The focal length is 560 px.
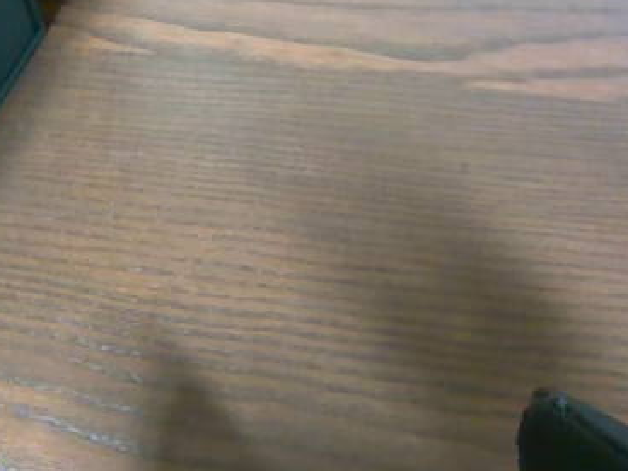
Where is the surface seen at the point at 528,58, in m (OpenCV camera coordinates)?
(0.094, -0.079, 0.258)

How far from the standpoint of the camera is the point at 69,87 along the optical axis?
0.222 meters

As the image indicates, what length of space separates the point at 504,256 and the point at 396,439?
0.075 m

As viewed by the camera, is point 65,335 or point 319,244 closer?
point 65,335

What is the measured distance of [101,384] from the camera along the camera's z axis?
15.8 centimetres

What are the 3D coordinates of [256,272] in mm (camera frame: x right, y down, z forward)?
(-19, 12, 184)

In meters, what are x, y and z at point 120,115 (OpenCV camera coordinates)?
(-0.079, -0.049, 0.217)

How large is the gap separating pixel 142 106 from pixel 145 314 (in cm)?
9.4

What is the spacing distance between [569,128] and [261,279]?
14.3cm

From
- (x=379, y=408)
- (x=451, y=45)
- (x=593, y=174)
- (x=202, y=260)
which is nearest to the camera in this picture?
(x=379, y=408)

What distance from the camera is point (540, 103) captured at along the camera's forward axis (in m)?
0.243

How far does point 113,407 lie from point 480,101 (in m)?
0.185

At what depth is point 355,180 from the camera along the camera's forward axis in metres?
0.210

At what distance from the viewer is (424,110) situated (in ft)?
0.768

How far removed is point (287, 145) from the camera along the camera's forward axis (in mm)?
216

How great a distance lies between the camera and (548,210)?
0.211 metres

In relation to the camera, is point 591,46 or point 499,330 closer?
point 499,330

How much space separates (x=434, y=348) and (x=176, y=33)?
0.177m

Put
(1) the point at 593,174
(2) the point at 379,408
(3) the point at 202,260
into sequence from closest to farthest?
(2) the point at 379,408 → (3) the point at 202,260 → (1) the point at 593,174

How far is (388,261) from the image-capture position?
0.192 metres

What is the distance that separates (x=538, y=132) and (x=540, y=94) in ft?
0.075

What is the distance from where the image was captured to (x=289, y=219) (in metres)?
0.198

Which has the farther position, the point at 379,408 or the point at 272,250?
the point at 272,250
